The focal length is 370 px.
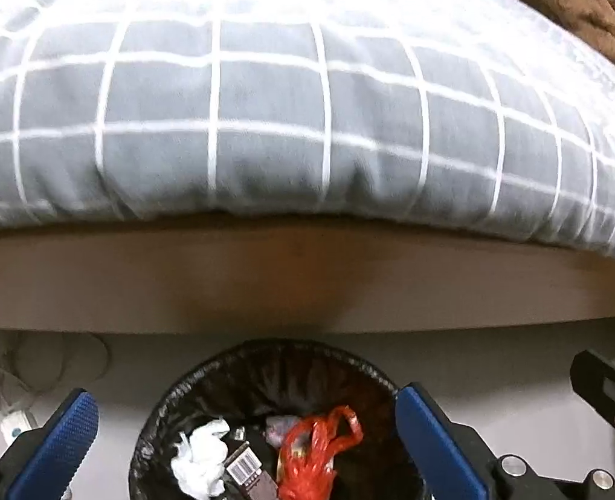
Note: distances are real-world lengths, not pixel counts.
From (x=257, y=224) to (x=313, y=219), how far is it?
1.32 inches

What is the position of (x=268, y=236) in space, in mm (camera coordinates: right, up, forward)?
(-23, 8, 221)

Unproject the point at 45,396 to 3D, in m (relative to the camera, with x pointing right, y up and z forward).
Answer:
(-0.435, -0.241, 0.475)

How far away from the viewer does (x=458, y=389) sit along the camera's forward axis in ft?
2.037

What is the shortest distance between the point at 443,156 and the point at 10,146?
20.7 centimetres

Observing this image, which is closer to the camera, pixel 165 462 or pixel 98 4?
pixel 98 4

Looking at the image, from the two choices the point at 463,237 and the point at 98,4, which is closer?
the point at 98,4

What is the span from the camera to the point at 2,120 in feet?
0.412

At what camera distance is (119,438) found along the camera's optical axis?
47.2 centimetres

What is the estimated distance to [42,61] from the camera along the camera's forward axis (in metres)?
0.130

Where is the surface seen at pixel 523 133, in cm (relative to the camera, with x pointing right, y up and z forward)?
(12.4, 6.7, 17.8)

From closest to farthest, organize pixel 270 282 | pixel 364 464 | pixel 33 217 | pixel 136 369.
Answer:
pixel 33 217 < pixel 270 282 < pixel 364 464 < pixel 136 369

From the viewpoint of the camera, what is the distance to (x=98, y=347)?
0.545 metres

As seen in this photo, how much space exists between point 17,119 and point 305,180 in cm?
14.0

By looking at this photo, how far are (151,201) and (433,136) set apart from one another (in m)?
0.133

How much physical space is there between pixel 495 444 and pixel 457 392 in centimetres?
13.7

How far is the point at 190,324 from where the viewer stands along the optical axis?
327mm

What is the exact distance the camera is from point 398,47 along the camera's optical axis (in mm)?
173

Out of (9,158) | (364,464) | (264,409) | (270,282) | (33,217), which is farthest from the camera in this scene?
(264,409)

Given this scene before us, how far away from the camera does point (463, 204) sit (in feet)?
0.601

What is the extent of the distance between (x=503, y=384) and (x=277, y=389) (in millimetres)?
514

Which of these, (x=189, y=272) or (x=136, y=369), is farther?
(x=136, y=369)

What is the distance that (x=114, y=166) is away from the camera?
0.140m
